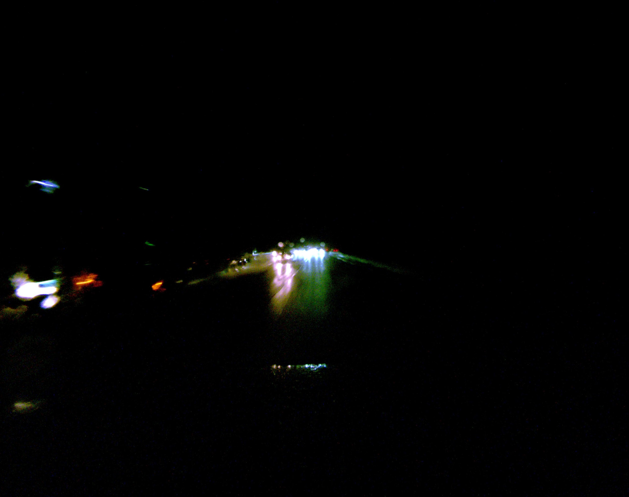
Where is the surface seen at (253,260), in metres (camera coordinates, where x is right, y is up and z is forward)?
(-6.02, -0.92, 21.40)

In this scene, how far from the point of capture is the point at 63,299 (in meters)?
5.36

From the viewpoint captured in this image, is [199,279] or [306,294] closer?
[306,294]

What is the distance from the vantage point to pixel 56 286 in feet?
17.5

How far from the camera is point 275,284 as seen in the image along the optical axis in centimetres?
1083

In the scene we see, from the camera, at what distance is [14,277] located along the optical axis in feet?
18.0

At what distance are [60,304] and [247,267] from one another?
45.0ft

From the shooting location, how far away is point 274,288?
9.65 m

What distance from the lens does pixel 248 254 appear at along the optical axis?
64.2 ft

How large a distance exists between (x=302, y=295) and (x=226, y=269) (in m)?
8.91

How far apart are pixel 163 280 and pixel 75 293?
10.5ft

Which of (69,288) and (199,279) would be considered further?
(199,279)

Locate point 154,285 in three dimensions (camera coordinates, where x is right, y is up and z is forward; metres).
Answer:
(-6.00, -1.31, 8.23)

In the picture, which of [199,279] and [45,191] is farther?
[199,279]

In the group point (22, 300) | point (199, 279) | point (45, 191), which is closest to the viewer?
point (22, 300)

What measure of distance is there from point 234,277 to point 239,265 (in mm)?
3347

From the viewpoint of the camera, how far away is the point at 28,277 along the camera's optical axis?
5200 mm

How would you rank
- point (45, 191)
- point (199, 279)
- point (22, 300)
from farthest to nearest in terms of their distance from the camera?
point (199, 279), point (45, 191), point (22, 300)

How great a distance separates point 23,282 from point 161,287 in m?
3.48

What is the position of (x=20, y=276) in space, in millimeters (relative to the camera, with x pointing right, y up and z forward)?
(-7177, -612, 5363)

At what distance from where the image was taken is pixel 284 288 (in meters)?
9.45

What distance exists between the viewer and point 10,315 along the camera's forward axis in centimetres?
516

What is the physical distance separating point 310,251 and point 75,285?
61.9 m
